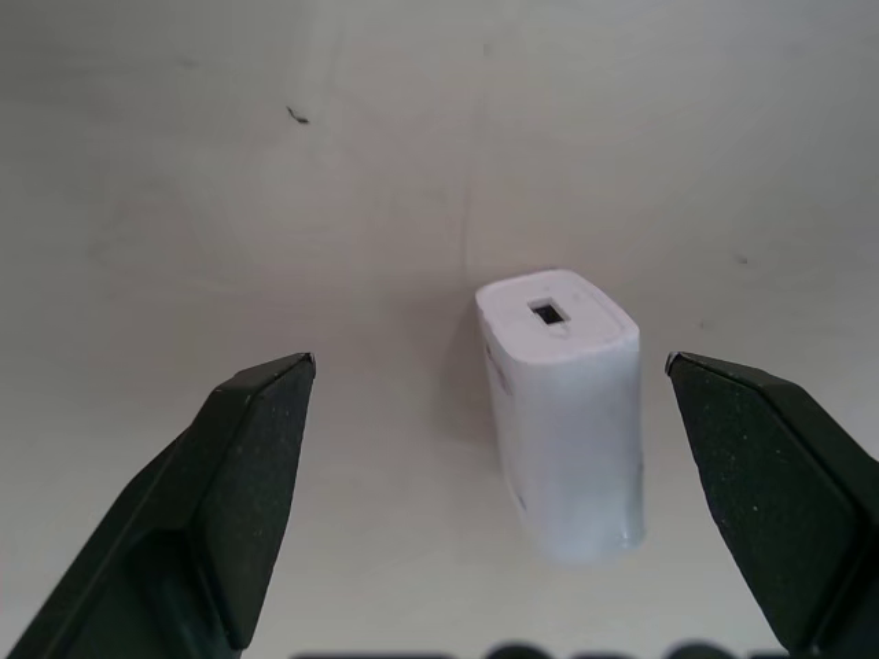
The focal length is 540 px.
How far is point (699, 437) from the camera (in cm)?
9.3
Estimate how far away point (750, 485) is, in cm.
7.8
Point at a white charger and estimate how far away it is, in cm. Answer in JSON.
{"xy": [562, 413], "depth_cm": 9.1}
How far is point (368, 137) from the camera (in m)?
0.097
